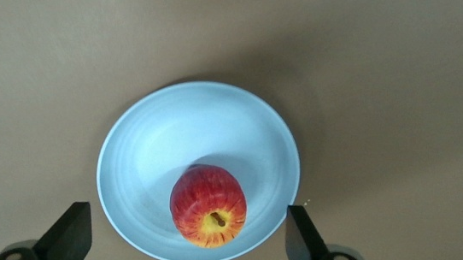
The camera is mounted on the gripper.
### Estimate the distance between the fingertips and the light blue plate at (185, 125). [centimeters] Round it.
17

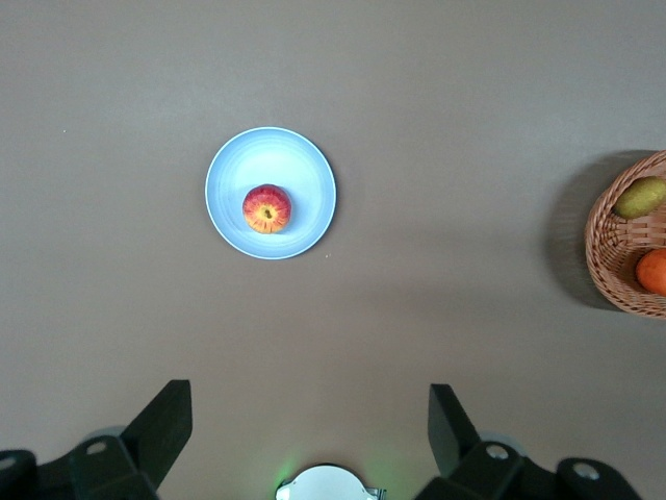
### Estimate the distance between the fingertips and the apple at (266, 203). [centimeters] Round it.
44

